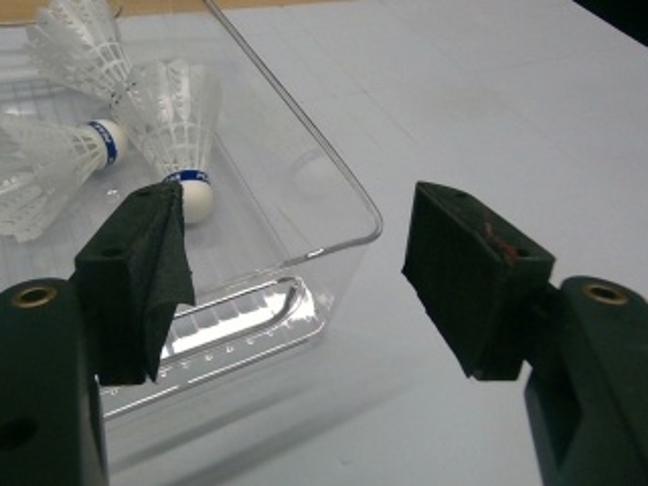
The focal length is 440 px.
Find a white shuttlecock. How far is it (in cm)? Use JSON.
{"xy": [27, 158], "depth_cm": 18.7}
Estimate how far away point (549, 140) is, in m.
0.356
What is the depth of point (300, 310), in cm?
17.5
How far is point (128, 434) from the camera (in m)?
0.170
